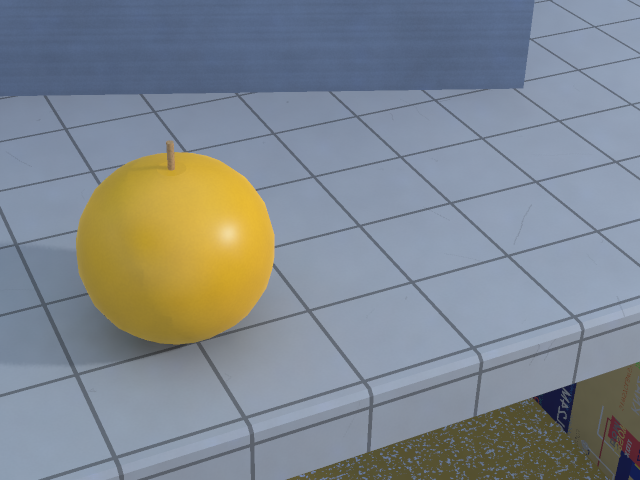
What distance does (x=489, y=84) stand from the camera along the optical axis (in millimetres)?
586

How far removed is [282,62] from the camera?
57.1cm

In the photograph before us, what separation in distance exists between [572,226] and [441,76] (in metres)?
0.136

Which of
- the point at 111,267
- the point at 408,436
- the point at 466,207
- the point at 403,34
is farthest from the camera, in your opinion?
the point at 403,34

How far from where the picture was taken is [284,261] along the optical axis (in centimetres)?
45.3

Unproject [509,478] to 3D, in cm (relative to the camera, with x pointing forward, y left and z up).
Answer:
(139.2, -23.2, -29.2)

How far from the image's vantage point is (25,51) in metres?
0.558

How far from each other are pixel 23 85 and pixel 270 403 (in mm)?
262

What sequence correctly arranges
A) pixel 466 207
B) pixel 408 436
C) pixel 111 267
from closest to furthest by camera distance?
pixel 111 267
pixel 408 436
pixel 466 207

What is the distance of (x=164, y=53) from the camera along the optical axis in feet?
1.849

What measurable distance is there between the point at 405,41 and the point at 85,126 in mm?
163

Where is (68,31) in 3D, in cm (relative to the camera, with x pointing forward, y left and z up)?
(55.4, 12.2, 10.1)

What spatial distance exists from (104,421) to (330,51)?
0.853 feet

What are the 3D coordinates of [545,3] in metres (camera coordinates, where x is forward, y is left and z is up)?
(0.687, -0.136, 0.143)

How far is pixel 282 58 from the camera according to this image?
0.570 meters

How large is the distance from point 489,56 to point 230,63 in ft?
0.430

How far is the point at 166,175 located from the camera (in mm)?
381

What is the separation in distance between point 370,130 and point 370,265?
114 mm

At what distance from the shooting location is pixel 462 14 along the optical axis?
0.563 meters

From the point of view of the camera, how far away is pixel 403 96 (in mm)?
578

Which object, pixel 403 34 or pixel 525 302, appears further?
pixel 403 34

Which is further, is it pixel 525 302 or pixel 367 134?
pixel 367 134
